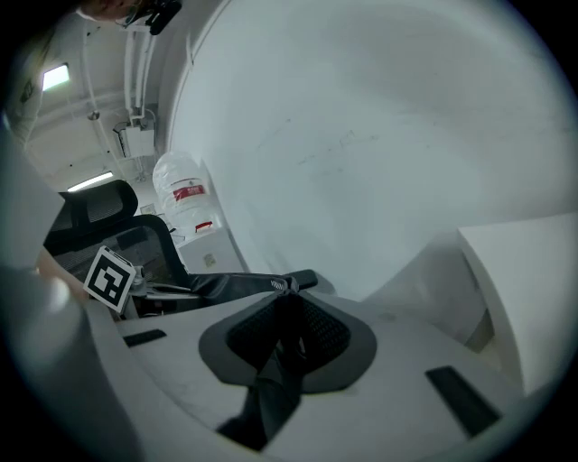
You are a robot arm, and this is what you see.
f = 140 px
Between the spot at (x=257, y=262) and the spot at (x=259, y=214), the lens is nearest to the spot at (x=259, y=214).
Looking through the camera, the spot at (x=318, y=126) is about 26 cm away.
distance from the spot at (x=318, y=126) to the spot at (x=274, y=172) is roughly 18 cm
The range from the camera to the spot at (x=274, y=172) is 40 cm.
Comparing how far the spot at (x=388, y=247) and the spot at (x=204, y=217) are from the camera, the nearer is the spot at (x=388, y=247).
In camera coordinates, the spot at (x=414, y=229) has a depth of 21 cm.
